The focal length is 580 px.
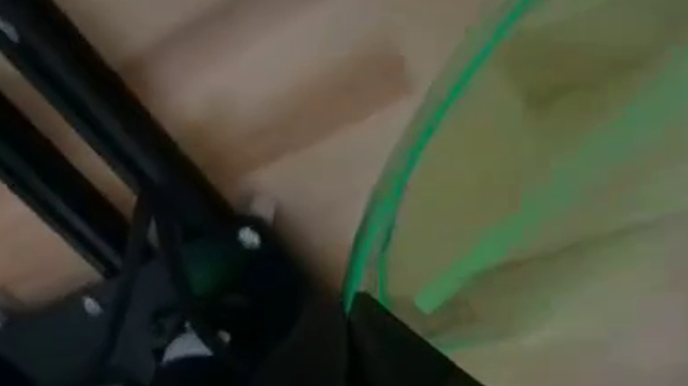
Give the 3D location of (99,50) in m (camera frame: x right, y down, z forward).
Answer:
(-0.097, -0.056, 0.224)

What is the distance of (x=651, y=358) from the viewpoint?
0.282 m

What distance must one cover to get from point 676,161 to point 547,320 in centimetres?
9.5

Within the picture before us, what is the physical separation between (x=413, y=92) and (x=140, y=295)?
15.6 cm

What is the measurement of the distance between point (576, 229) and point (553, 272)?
25 mm

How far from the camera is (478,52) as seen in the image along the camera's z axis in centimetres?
20.6

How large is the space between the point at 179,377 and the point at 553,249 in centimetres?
17.6

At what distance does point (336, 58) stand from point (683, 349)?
210 mm

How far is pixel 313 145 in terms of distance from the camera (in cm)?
23.7

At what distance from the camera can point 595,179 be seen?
22.9 cm

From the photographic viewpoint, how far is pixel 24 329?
309 millimetres

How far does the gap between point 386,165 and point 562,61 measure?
2.91 inches

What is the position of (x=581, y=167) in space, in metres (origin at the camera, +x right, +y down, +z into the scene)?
(0.089, -0.009, 0.227)

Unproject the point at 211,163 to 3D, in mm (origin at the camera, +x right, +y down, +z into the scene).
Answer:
(-58, -13, 250)

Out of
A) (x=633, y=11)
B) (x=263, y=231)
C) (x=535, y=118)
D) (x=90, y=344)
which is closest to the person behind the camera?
(x=633, y=11)

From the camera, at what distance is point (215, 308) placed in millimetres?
263

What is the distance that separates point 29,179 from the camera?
24.7 centimetres

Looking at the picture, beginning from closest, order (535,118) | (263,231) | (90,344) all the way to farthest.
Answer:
(535,118)
(263,231)
(90,344)

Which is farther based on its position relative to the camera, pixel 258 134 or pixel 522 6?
pixel 258 134

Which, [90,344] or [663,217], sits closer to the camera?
[663,217]

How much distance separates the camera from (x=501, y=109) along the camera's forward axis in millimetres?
218

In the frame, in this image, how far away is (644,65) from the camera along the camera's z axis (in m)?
0.202
